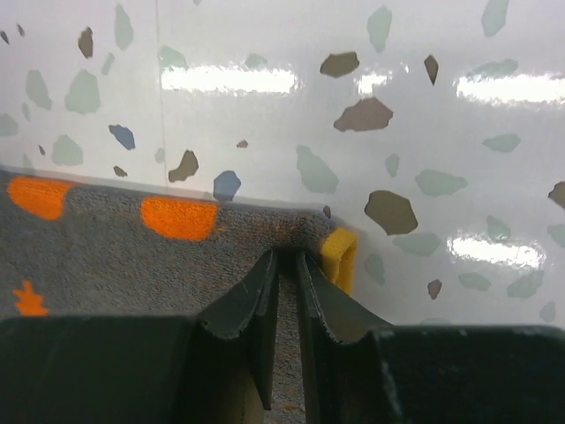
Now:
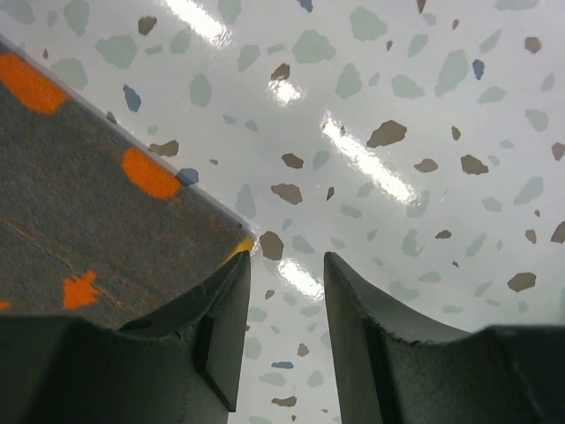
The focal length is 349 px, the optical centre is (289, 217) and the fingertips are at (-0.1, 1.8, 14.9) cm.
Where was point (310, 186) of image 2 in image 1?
[392, 81]
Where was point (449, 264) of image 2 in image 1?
out of view
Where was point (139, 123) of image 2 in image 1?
[143, 158]
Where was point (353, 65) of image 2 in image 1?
out of view
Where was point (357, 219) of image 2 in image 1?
[514, 76]
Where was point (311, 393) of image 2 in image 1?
out of view
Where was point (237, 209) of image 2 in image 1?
[308, 190]
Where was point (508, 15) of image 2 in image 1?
out of view
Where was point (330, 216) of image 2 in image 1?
[458, 106]
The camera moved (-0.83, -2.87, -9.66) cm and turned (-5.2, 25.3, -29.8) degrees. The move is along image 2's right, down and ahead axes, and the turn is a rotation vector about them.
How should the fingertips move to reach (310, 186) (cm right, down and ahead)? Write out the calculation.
In image 1: (392, 81)
Lens distortion: small
With the camera's turn undone = (392, 81) rotated by (5.2, -25.3, 29.8) degrees = (302, 84)
Shift in y = 84 - 186 = -102 px
Pixels from centre = 84 - 217 = -133 px
Depth = (focal length * move down - pixels from centre * move ahead) / shift = (349 * (-2.87) - (-133) * (-9.66)) / (-102) = (-1001.63 - 1284.78) / (-102) = -2286.41 / (-102) = 22.4 cm
Right of the camera = (x - centre x) * depth / focal length = (310 - 289) * 22.4 / 349 = 1.3 cm
Down from the camera = (y - centre y) * depth / focal length = (186 - 217) * 22.4 / 349 = -2.0 cm
From the fingertips = (right, down, depth) - fingertips = (1.3, -2.0, 22.4) - (-0.1, 1.8, 14.9) = (1.4, -3.8, 7.5) cm
If I closed now, would that point be between the fingertips? no
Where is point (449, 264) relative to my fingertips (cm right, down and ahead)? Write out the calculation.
In image 1: out of view, so can't triangulate
Depth by eye ≈ 23.5 cm
Right of the camera = (x - centre x) * depth / focal length = (449 - 289) * 23.5 / 349 = 10.8 cm
Down from the camera = (y - centre y) * depth / focal length = (264 - 217) * 23.5 / 349 = 3.2 cm
From the fingertips = (right, down, depth) - fingertips = (10.8, 3.2, 23.5) - (-0.1, 1.8, 14.9) = (10.9, 1.4, 8.6) cm
If I closed now, would that point be between the fingertips? no
